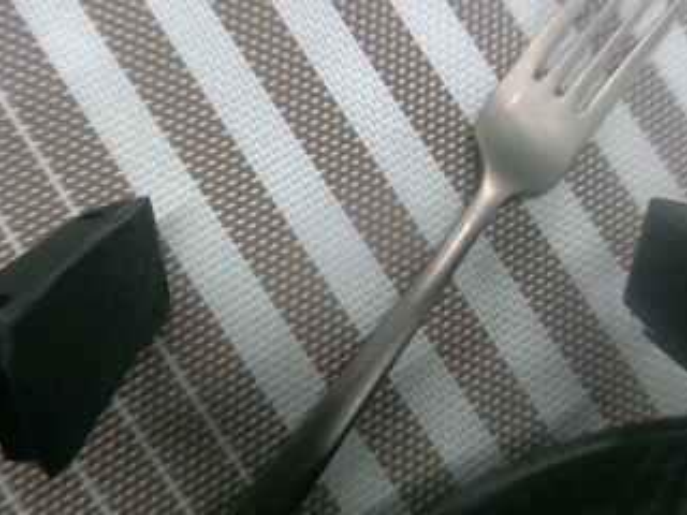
Range to the spot at pixel (554, 194)? Use a full sentence. The spot at pixel (554, 194) sits 10.0 centimeters from the camera.
Can you tell how far the metal fork seen at (471, 215) is from the camera? Use a full sentence. From the lens, the metal fork seen at (471, 215) is about 9.8 centimeters away.
How far away from the viewer does the placemat seen at (237, 162) sit? Use a full sentence. In camera coordinates, the placemat seen at (237, 162) has a depth of 9.8 centimeters.
Camera-to-spot at pixel (213, 164) range? Use a full sentence. In this image, the depth of the spot at pixel (213, 164) is roughly 9.7 centimeters.
